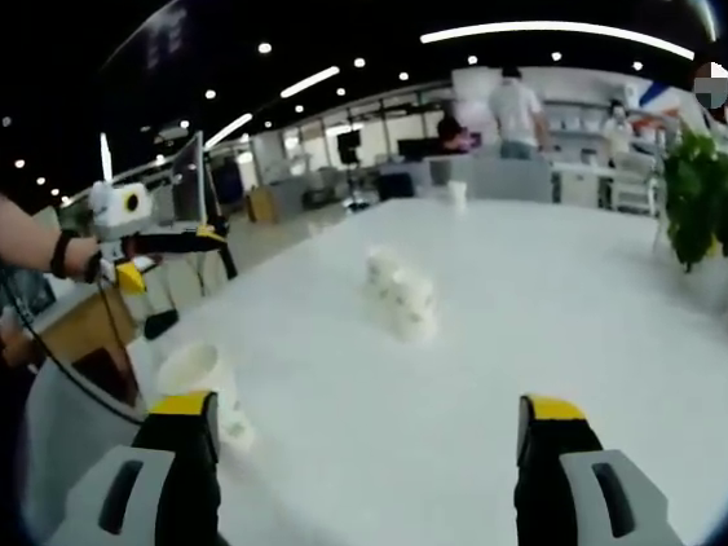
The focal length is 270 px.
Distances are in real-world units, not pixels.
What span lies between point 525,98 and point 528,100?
2.6 cm

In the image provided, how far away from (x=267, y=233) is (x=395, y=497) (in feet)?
15.577

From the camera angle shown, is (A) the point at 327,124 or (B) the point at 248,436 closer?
(B) the point at 248,436

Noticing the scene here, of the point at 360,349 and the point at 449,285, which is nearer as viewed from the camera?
the point at 360,349

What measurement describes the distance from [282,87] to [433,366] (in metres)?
5.497

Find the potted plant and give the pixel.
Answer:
(720, 214)

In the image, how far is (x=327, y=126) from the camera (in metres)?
5.279

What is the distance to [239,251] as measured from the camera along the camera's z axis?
12.679 ft

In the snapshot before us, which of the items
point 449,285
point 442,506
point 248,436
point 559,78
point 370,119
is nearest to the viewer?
point 442,506

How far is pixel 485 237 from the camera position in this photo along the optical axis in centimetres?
63.8

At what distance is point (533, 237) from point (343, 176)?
5.017 meters

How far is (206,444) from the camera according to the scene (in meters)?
0.066

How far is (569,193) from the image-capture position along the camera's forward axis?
201.6 cm

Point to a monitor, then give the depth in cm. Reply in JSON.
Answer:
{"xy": [188, 181], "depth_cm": 60.3}

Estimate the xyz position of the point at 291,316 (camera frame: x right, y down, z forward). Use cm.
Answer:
(-12.4, 7.4, 45.7)

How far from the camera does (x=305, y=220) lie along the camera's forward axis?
15.696 feet

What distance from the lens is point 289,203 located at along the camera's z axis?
5.057 metres

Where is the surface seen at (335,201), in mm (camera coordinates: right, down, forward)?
(-560, -1416, 5281)

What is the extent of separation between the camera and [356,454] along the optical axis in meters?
0.209
